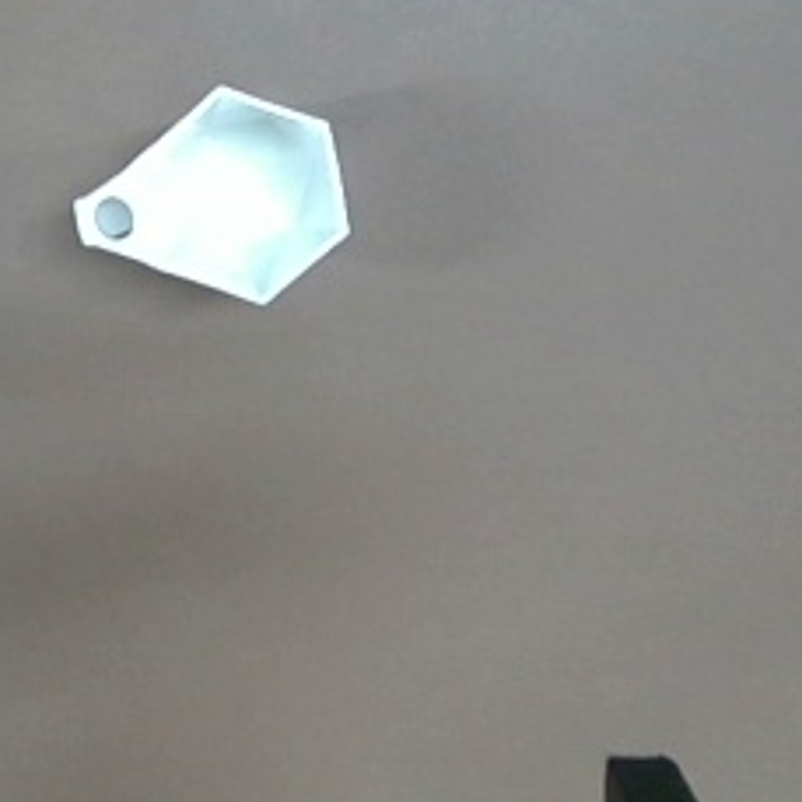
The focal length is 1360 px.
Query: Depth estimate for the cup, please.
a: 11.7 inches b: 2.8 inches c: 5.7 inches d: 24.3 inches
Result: d
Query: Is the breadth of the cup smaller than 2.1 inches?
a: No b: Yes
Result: a
